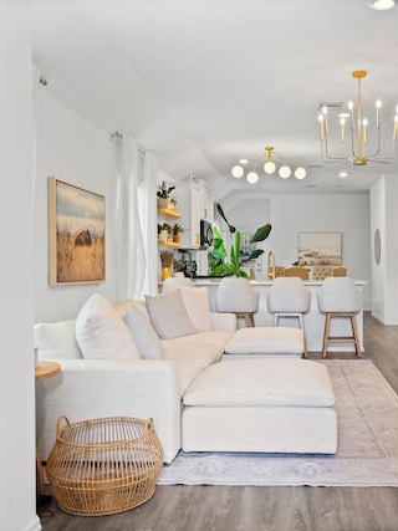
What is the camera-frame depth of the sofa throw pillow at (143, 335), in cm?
339.5
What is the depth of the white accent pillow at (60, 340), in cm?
307.2
